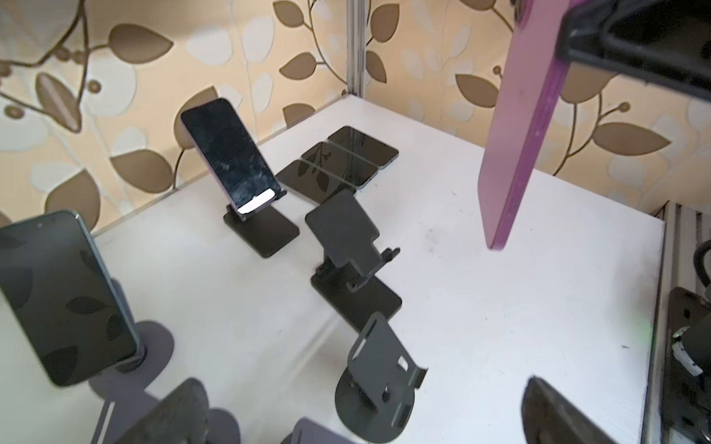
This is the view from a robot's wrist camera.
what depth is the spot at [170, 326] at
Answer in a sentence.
The spot at [170, 326] has a depth from the camera of 40.8 cm.

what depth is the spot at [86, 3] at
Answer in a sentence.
The spot at [86, 3] has a depth from the camera of 41.0 cm.

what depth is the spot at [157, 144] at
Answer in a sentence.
The spot at [157, 144] has a depth from the camera of 55.2 cm.

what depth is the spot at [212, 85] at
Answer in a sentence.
The spot at [212, 85] has a depth from the camera of 58.2 cm.

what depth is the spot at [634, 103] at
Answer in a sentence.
The spot at [634, 103] has a depth from the camera of 52.8 cm.

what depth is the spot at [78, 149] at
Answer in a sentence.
The spot at [78, 149] has a depth from the camera of 47.0 cm.

